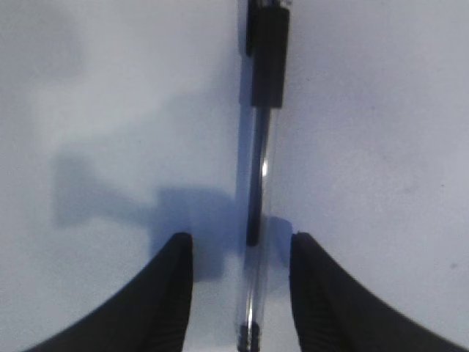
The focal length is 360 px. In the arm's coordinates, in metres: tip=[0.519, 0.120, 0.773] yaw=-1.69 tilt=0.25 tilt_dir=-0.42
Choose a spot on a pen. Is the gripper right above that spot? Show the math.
Pen: at (267, 15)
Going straight down, the gripper lands at: (240, 254)
Error right in the image ≈ 0.008 m
Error up in the image ≈ 0.078 m
Image right, in the arm's axes = (cos(yaw), sin(yaw)) = (cos(-1.69), sin(-1.69)) = (-0.119, -0.993)
Image up, in the arm's axes = (-sin(yaw), cos(yaw)) = (0.993, -0.119)
Move = error right · image right + error up · image up = 0.008 · (-0.119, -0.993) + 0.078 · (0.993, -0.119) = (0.077, -0.017) m
Goal = tip + move = (0.519, 0.120) + (0.077, -0.017) = (0.596, 0.103) m
Distance to move = √(0.077² + (-0.017)²) = 0.079 m
Lined up (within 0.02 m)? 0.079 ≥ 0.02, so no
